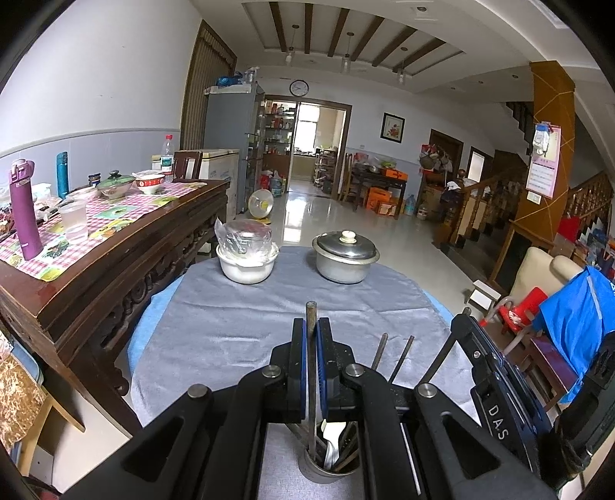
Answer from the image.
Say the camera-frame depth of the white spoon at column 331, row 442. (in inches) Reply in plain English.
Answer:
In camera coordinates, the white spoon at column 331, row 442 has a depth of 9.0 in.
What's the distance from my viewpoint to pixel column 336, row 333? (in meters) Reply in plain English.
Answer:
From the viewpoint of this photo, pixel column 336, row 333 is 0.533 m away.
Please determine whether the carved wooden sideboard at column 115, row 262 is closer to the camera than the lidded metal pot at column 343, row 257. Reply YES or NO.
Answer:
YES.
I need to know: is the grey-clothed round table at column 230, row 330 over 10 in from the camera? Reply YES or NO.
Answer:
YES.
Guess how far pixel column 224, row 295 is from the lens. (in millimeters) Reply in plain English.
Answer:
Pixel column 224, row 295 appears at a camera distance of 596 mm.
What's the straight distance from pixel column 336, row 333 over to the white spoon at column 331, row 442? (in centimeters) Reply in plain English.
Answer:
Measured in 3D, the distance from pixel column 336, row 333 to the white spoon at column 331, row 442 is 31.1 cm.
